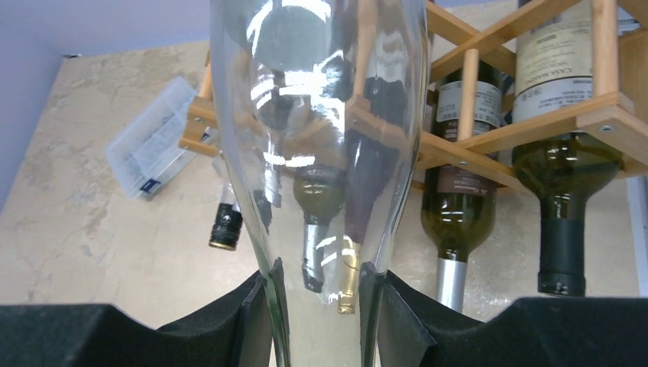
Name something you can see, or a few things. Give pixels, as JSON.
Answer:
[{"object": "clear wine bottle", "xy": [317, 138]}]

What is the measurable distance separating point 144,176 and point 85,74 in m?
0.41

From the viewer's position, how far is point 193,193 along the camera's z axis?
1.859ft

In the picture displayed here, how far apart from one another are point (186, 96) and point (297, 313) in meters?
0.57

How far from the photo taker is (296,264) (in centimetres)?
11.8

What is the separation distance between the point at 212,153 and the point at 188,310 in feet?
0.87

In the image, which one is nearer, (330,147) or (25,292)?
(330,147)

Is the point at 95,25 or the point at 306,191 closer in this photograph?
the point at 306,191

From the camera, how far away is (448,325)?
70 millimetres

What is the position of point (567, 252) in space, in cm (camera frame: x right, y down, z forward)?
(17.4, 4.8, 24.0)

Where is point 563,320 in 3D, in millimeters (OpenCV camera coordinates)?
(24, 14, 34)

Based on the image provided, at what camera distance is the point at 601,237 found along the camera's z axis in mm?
370

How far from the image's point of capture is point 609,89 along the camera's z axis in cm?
19.5

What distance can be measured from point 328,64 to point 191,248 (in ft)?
1.65

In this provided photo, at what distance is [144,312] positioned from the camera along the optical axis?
523mm

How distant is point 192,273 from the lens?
20.51 inches

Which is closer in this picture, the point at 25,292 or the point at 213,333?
the point at 213,333

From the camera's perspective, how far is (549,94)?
0.838 ft
